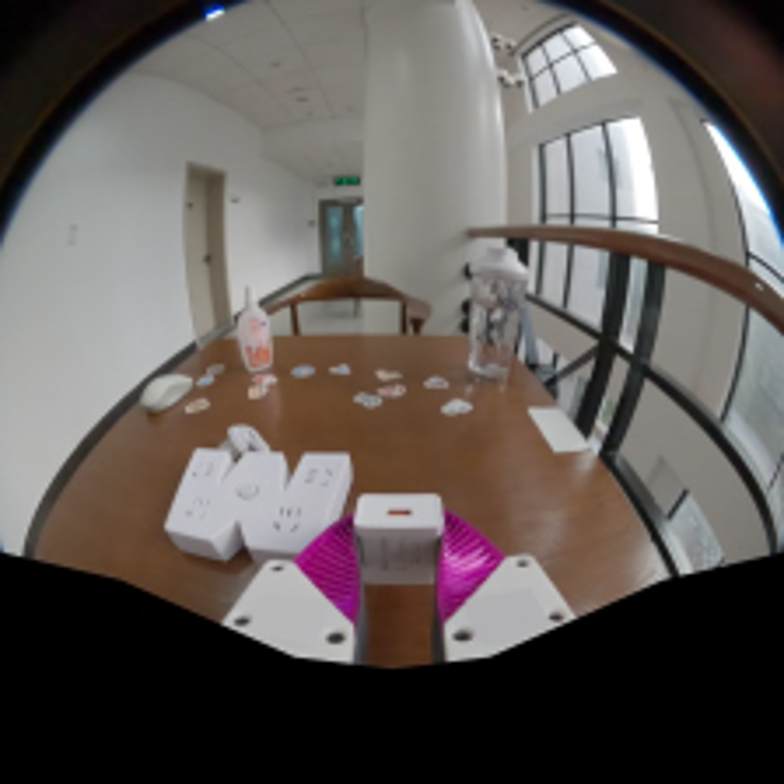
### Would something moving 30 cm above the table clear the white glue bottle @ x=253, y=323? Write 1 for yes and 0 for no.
1

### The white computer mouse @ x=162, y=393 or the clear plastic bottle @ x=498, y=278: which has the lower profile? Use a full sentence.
The one that's less tall is the white computer mouse.

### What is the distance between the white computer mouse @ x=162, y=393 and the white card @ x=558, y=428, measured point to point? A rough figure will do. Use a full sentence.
The distance separating the white computer mouse @ x=162, y=393 and the white card @ x=558, y=428 is roughly 57 cm.

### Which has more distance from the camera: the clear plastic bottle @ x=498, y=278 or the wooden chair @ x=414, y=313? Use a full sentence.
Ranking the wooden chair @ x=414, y=313 and the clear plastic bottle @ x=498, y=278 by depth, the farther comes out as the wooden chair.

